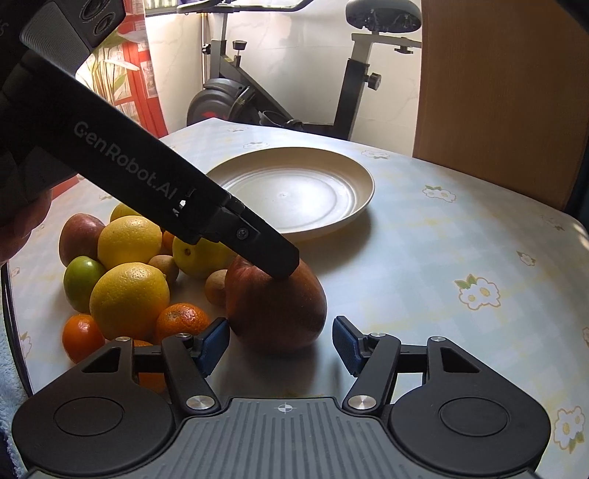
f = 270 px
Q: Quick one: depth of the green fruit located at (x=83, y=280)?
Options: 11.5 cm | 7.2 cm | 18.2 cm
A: 18.2 cm
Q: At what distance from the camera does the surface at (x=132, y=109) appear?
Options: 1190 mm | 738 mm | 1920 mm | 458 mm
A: 738 mm
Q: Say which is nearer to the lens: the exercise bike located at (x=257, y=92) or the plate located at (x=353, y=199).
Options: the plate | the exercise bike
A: the plate
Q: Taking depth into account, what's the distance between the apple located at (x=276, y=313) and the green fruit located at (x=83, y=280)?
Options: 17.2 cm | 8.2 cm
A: 17.2 cm
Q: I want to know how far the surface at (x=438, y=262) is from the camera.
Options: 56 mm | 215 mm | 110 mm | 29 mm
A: 215 mm
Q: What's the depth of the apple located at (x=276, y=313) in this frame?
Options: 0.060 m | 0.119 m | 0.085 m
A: 0.119 m
